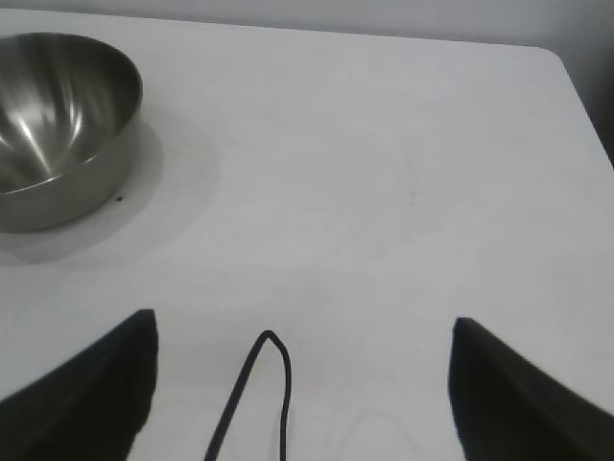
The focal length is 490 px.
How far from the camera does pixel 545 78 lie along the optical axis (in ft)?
1.99

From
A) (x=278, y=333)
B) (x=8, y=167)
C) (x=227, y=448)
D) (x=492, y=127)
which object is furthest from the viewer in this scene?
(x=492, y=127)

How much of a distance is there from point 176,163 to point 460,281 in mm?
285

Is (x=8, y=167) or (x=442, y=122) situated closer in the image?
(x=8, y=167)

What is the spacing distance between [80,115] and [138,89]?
110 mm

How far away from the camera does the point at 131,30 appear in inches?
25.52

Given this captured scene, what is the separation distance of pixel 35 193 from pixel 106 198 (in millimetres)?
74

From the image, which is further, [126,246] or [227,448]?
[126,246]

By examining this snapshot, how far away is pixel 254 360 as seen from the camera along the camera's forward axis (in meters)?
0.35

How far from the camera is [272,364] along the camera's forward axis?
348 millimetres

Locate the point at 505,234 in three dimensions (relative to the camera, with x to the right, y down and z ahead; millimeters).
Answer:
(172, 13, 436)

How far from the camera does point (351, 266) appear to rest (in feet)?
1.33

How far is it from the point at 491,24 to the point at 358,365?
1.775 ft

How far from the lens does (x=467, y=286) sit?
1.306 ft

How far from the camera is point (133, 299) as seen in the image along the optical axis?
1.241 ft

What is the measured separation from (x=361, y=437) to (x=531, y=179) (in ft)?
1.00

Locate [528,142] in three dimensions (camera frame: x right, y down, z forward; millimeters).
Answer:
(229, -81, 522)

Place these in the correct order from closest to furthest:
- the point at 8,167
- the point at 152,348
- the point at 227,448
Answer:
the point at 152,348 < the point at 227,448 < the point at 8,167

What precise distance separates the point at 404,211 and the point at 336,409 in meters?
0.19

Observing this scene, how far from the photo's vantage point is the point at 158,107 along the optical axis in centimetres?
53.8

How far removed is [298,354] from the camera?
1.159ft

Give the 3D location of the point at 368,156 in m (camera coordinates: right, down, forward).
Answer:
(0.060, -0.065, 0.498)
